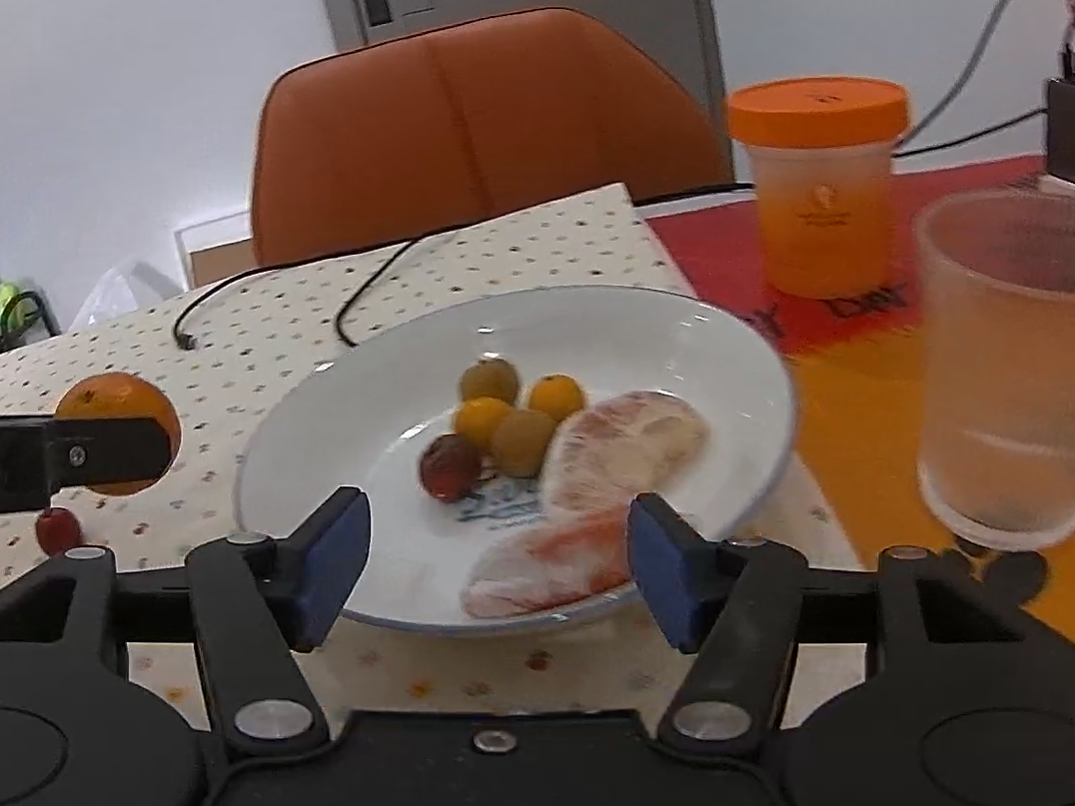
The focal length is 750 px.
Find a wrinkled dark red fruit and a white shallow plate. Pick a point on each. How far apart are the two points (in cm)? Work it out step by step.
Wrinkled dark red fruit: at (449, 467), depth ≈ 27.6 cm
White shallow plate: at (360, 422), depth ≈ 32.2 cm
Offset across the image ≈ 4.3 cm
Depth offset = 32.2 − 27.6 = 4.6 cm
Total distance = √(offset across the image² + depth offset²) = √(4.3² + 4.6²) = 6.3 cm
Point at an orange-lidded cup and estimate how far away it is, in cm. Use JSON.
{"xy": [820, 138], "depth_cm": 33.2}
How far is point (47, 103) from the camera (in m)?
1.615
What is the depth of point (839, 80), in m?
0.380
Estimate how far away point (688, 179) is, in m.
0.740
